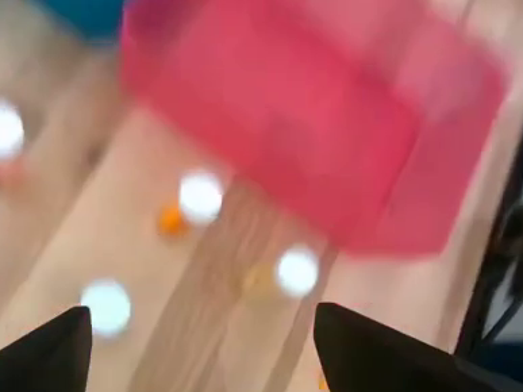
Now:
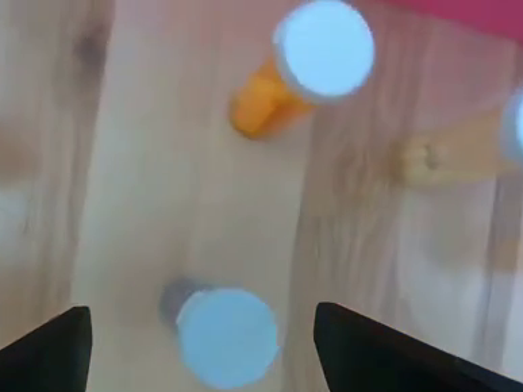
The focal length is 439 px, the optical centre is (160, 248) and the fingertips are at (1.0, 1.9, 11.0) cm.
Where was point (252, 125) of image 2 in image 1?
[163, 229]
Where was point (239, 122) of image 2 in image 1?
[159, 226]
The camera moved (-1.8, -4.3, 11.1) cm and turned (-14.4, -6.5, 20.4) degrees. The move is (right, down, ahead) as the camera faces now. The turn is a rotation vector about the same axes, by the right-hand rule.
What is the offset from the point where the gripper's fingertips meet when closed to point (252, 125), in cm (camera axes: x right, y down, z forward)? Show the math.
In image 1: (163, 229)
Lens distortion: small
With the camera's turn undone = (163, 229) rotated by (14.4, 6.5, -20.4) degrees = (186, 108)
Shift in x = 186 - 252 = -66 px
Pixels from centre = 186 - 160 = 26 px
Depth = (focal length · move right - pixels from centre · move ahead) / shift = (439 · (-1.8) - 26 · 11.1) / (-66) = (-790.2 - 288.6) / (-66) = -1078.8 / (-66) = 16.3 cm
Right of the camera = (x - centre x) · depth / focal length = (252 - 160) · 16.3 / 439 = 3.4 cm
Down from the camera = (y - centre y) · depth / focal length = (125 - 248) · 16.3 / 439 = -4.6 cm
From the fingertips = (right, down, depth) - fingertips = (3.4, -4.6, 16.3) - (1.0, 1.9, 11.0) = (2.4, -6.5, 5.3) cm
Between the fingers? no
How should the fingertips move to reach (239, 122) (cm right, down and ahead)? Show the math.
In image 1: (159, 226)
Lens distortion: small
With the camera's turn undone = (159, 226) rotated by (14.4, 6.5, -20.4) degrees = (181, 106)
Shift in x = 181 - 239 = -58 px
Pixels from centre = 181 - 160 = 21 px
Depth = (focal length · move right - pixels from centre · move ahead) / shift = (439 · (-1.8) - 21 · 11.1) / (-58) = (-790.2 - 233.1) / (-58) = -1023.3 / (-58) = 17.6 cm
Right of the camera = (x - centre x) · depth / focal length = (239 - 160) · 17.6 / 439 = 3.2 cm
Down from the camera = (y - centre y) · depth / focal length = (122 - 248) · 17.6 / 439 = -5.1 cm
From the fingertips = (right, down, depth) - fingertips = (3.2, -5.1, 17.6) - (1.0, 1.9, 11.0) = (2.2, -7.0, 6.6) cm
Between the fingers? no
